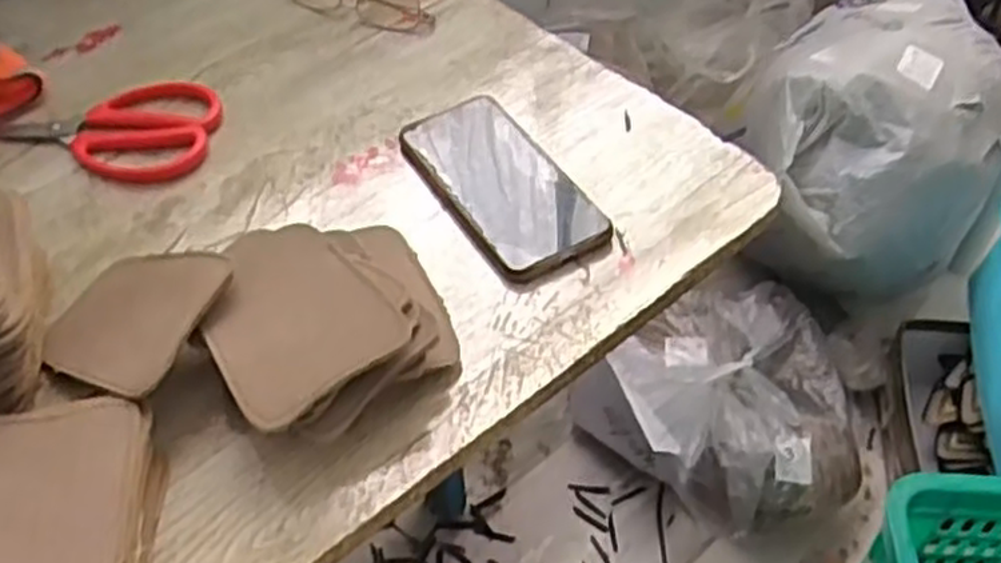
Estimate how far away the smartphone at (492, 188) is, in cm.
59.0
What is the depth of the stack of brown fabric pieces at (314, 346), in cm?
48.4
